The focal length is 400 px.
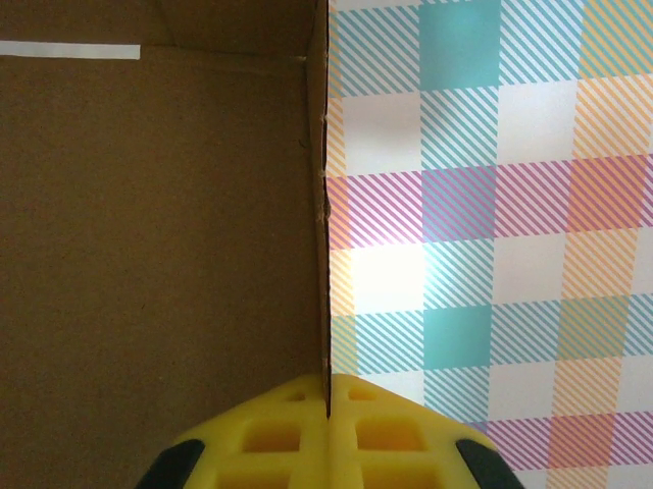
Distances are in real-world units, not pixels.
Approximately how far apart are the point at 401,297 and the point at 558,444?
0.329 meters

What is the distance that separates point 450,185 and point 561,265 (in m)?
0.178

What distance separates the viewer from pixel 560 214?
0.481 metres

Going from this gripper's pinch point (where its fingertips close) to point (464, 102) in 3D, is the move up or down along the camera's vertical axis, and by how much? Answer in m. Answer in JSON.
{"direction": "up", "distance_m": 0.196}

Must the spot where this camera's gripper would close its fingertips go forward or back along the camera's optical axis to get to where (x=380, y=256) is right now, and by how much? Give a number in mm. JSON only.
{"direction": "forward", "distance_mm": 400}

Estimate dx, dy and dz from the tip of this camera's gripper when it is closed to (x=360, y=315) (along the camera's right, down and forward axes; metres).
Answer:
(0.048, 0.054, 0.419)

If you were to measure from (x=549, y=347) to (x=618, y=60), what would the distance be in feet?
1.155

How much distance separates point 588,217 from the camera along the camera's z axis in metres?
0.482

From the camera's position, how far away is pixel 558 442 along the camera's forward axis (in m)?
0.566

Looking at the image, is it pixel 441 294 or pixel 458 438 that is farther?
pixel 441 294

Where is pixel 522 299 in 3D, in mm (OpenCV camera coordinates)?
(257, 68, 509)

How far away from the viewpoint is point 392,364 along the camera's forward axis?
53.1 centimetres

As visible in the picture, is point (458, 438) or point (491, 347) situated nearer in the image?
point (458, 438)

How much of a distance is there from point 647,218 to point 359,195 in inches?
13.85

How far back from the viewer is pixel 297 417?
0.238ft

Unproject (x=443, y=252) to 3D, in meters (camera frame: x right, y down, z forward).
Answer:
(0.149, 0.008, 0.492)

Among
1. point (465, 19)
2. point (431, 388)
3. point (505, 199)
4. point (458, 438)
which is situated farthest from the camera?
point (431, 388)

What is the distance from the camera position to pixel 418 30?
16.89 inches

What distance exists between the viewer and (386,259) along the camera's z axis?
1.620 ft

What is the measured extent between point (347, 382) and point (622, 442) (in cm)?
68.8

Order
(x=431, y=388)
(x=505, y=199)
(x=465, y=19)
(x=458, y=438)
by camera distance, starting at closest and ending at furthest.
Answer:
(x=458, y=438) < (x=465, y=19) < (x=505, y=199) < (x=431, y=388)

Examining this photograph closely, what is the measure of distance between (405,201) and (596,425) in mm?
428

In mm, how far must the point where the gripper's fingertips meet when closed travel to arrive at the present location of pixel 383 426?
22

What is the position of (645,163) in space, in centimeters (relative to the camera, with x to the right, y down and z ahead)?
(37.9, -9.7, 46.5)

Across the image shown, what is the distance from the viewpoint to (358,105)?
44.8 cm

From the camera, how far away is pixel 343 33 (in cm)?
42.9

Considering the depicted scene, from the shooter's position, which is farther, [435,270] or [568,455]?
[568,455]
